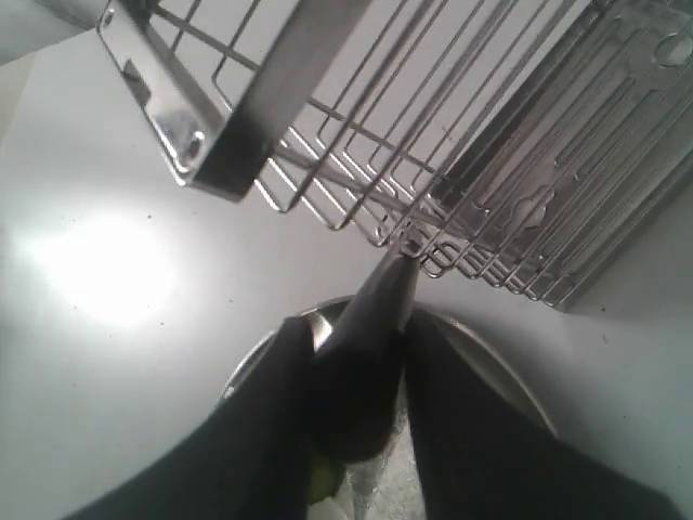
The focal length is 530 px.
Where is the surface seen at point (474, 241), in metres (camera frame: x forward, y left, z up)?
(0.280, -0.068, -0.002)

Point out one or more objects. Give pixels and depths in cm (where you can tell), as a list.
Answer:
- knife [389,284]
- holder [487,142]: 31.2 cm

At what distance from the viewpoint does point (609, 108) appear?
275 millimetres

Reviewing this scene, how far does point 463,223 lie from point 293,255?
139 mm

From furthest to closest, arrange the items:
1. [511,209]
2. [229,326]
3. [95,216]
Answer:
[95,216], [229,326], [511,209]

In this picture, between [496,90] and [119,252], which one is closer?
[496,90]

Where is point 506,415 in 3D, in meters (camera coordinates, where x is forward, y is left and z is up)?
(0.081, -0.024, -0.027)

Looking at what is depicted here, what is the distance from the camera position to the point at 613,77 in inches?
10.86

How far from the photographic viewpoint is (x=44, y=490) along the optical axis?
49.7 cm

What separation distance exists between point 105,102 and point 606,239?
656mm

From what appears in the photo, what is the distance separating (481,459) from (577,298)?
211 mm

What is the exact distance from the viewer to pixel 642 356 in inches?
9.22

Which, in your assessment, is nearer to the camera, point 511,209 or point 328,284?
point 511,209

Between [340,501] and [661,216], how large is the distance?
0.22 m

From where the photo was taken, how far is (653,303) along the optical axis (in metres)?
0.24

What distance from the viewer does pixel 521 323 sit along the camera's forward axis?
27.1 centimetres

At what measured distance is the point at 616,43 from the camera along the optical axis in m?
0.28

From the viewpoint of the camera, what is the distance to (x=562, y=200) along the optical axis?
276 millimetres
